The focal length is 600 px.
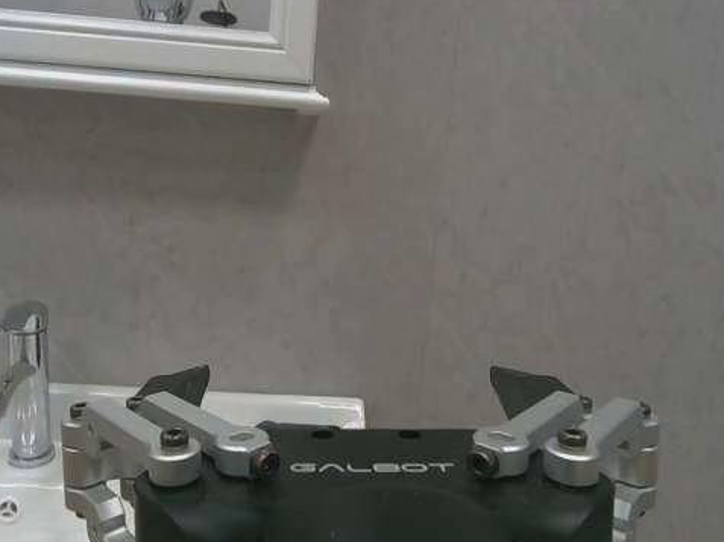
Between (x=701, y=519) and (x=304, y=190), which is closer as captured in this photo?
(x=304, y=190)

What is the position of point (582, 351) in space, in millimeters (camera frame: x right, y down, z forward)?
(284, 103, 793)

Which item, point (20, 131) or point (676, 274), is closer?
point (20, 131)

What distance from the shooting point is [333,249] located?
0.73 meters

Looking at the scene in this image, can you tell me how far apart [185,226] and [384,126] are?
26.6 cm

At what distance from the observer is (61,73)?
0.55 m

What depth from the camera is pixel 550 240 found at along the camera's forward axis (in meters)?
0.75

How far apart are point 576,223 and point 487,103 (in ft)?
0.61

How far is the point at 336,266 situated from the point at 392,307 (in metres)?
0.09

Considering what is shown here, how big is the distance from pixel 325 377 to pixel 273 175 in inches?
10.42

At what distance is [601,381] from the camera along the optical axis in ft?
2.64

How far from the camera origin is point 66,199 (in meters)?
0.68

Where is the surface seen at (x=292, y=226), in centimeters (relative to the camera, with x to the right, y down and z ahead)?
(-8.5, -5.4, 71.6)

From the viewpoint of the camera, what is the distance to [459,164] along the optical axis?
72.0cm

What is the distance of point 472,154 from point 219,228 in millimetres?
318

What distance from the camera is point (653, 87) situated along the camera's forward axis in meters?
0.72

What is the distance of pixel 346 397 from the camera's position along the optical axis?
0.77 m

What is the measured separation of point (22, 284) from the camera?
2.284ft

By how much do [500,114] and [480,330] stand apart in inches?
10.60

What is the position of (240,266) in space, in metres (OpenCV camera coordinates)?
(-0.149, -0.006, 0.721)
